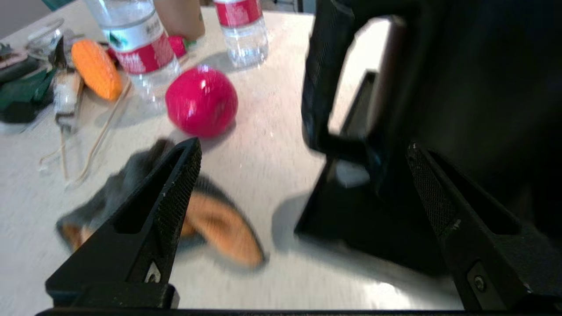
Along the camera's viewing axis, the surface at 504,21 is 4.9in out.
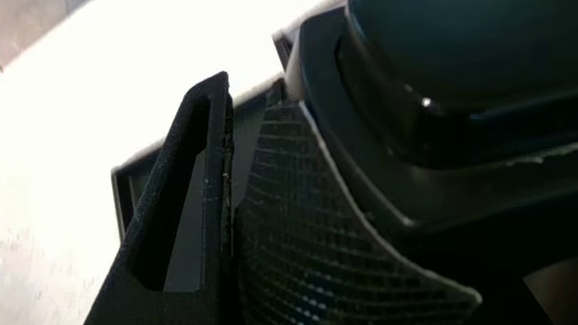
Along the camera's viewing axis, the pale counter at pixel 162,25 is 19.7in out.
